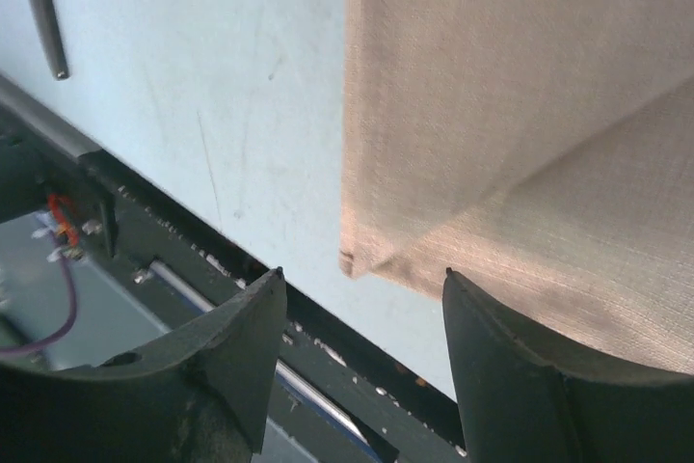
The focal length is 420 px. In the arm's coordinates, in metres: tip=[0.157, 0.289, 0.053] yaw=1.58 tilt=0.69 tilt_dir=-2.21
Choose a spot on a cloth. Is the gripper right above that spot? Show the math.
Cloth: pixel (558, 124)
Where the gripper would land: (419, 230)
Error right in the picture ≈ 0.047 m
Error up in the picture ≈ 0.054 m
Picture right, in the arm's axes = (cos(yaw), sin(yaw)) = (cos(1.58), sin(1.58)) = (-0.009, 1.000)
Picture up, in the arm's axes = (-sin(yaw), cos(yaw)) = (-1.000, -0.009)
Move = error right * picture right + error up * picture up = 0.047 * (-0.009, 1.000) + 0.054 * (-1.000, -0.009) = (-0.054, 0.047) m
Goal = tip + move = (0.157, 0.289) + (-0.054, 0.047) = (0.103, 0.336) m
Distance to move = sqrt((-0.054)^2 + 0.047^2) = 0.072 m
Lined up (within 0.02 m)? 0.072 >= 0.02, so no
